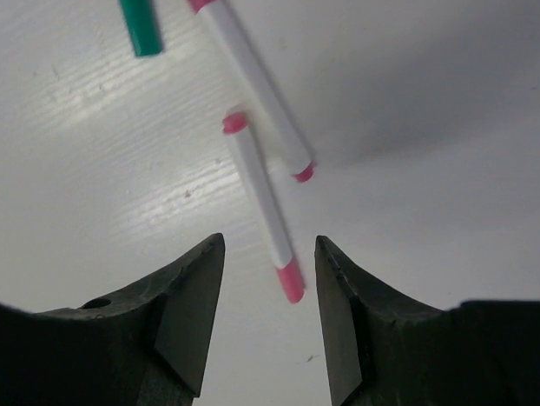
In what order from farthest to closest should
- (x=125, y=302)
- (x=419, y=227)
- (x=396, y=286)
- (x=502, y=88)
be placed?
1. (x=396, y=286)
2. (x=419, y=227)
3. (x=502, y=88)
4. (x=125, y=302)

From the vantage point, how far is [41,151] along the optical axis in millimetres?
190

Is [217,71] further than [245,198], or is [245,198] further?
[245,198]

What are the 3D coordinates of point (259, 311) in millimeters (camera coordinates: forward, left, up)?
(234, 7, -74)

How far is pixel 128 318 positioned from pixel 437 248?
7.31 inches

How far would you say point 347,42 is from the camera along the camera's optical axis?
0.150 meters

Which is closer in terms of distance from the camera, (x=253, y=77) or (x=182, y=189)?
(x=253, y=77)

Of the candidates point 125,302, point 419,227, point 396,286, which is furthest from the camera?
point 396,286

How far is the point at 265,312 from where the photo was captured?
0.769 ft

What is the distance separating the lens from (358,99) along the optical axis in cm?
16.2

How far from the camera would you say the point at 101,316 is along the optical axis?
6.3 centimetres

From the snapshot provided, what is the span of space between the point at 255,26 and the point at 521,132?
13.8cm

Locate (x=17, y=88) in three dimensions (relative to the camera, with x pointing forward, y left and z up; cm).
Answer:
(17.4, 12.7, 5.8)

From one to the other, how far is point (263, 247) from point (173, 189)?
63 mm

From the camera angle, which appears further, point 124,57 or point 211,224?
point 211,224

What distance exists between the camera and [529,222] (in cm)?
18.6

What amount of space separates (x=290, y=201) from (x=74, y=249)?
14.4 cm

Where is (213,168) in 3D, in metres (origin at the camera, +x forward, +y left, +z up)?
(0.186, 0.031, 0.019)

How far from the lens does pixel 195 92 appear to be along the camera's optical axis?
16.7 centimetres

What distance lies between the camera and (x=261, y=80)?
161 mm

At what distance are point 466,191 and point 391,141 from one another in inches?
2.05

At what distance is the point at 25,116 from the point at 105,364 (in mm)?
176

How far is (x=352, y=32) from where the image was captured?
0.487 ft
